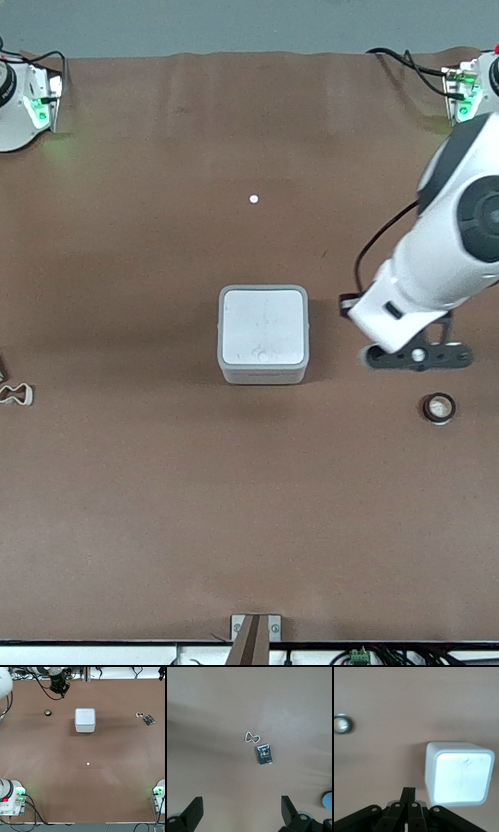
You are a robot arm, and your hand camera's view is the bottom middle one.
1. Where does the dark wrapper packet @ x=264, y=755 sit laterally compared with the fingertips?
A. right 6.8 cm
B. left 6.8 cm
A
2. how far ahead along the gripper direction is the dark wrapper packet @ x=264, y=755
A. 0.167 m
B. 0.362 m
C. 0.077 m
B
